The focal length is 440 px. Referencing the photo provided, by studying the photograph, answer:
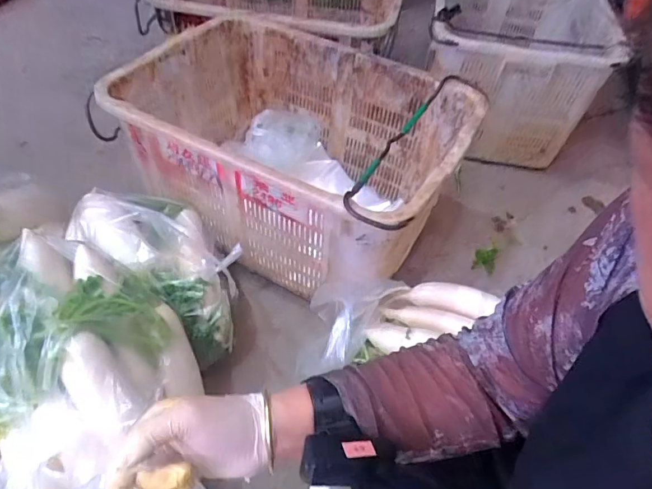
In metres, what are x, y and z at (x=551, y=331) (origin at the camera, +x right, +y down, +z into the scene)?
(0.151, 0.059, 0.296)

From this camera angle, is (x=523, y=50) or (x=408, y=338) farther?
(x=523, y=50)

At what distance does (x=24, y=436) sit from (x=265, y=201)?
0.493m

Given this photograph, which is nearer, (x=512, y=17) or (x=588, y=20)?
(x=588, y=20)

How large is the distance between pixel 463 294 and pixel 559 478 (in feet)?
1.995

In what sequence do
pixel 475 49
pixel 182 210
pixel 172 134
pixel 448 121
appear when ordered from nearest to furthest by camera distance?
pixel 172 134 < pixel 182 210 < pixel 448 121 < pixel 475 49

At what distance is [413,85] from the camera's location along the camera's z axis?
99.3 centimetres

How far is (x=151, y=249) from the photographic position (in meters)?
0.732

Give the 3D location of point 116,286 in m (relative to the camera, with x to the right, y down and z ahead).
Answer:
(-0.287, 0.059, 0.592)

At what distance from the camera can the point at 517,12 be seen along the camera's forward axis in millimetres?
1420

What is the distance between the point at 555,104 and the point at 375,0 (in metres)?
0.608

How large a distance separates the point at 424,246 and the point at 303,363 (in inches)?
17.87

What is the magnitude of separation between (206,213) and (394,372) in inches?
26.12

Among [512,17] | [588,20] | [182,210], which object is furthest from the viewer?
[512,17]

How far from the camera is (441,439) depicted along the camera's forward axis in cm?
36.3

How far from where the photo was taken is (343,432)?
33.5 cm

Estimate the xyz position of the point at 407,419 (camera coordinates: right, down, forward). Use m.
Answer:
(0.067, 0.146, 0.357)

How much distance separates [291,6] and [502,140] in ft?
2.631

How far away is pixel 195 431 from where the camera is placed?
0.296 m

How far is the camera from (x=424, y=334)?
2.535 ft

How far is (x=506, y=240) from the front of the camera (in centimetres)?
115.8

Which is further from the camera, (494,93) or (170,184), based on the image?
(494,93)

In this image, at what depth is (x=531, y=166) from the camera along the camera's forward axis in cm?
129.4
